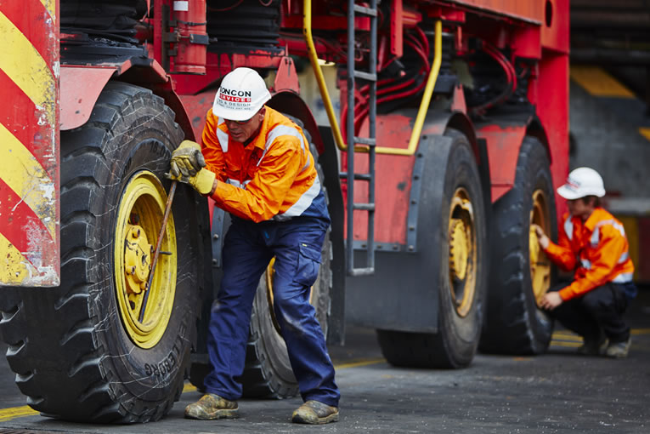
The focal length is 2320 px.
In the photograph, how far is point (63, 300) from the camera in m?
8.40

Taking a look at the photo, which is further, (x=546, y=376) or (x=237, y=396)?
(x=546, y=376)

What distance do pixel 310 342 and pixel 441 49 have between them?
14.5ft

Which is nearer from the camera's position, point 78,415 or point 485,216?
point 78,415

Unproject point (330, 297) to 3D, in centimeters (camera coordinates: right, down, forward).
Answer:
(3, 42, 1225)

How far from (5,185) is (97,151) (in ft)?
1.98

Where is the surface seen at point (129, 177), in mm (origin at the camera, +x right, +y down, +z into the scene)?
(-760, -154, 9035)

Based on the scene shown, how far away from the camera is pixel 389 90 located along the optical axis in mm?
14571

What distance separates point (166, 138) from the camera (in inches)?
377

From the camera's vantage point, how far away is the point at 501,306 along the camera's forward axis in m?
16.2

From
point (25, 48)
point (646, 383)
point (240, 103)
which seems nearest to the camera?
point (25, 48)

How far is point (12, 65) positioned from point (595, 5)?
22375 mm

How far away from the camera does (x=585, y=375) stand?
14.3m

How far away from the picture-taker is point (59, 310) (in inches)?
331

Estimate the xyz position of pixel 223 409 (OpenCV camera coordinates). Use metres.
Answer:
(-0.44, 0.84, 10.11)

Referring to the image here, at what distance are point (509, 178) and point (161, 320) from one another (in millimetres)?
6902

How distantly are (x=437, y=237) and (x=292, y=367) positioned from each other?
3.59 meters

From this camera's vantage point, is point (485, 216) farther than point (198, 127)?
Yes

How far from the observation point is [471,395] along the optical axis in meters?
12.4

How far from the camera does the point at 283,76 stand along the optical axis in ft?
36.7

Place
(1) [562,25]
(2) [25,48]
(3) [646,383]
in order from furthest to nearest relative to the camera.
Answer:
(1) [562,25]
(3) [646,383]
(2) [25,48]

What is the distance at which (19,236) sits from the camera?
315 inches

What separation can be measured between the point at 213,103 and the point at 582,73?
20.8 meters
